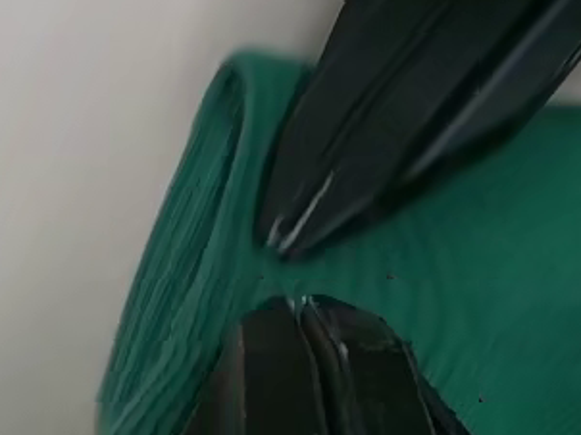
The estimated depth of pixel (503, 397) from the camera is 110 mm.
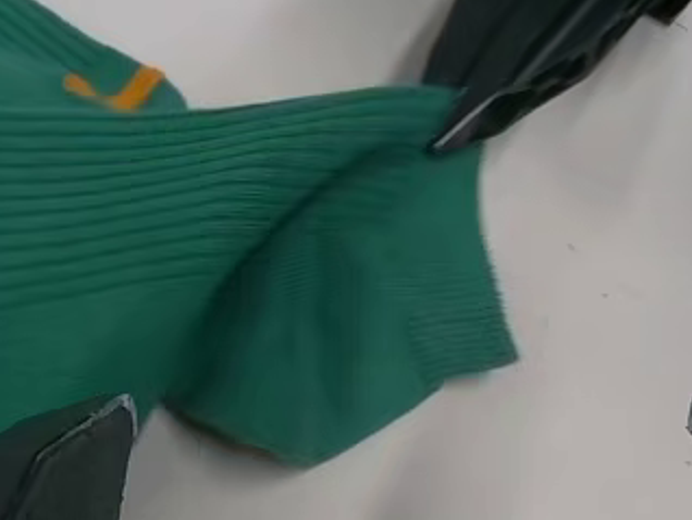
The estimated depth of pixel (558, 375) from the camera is 204 mm.
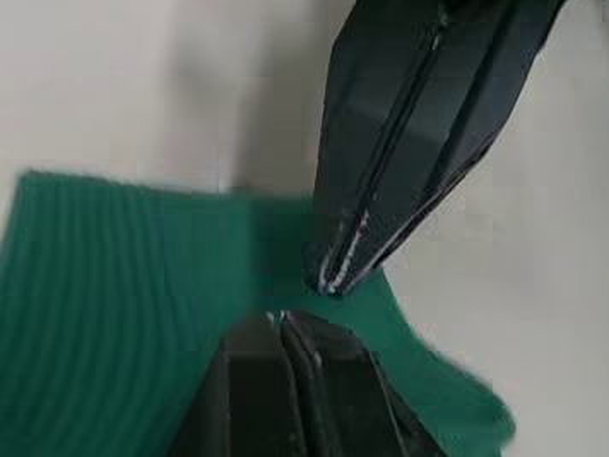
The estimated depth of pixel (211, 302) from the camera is 109 mm.
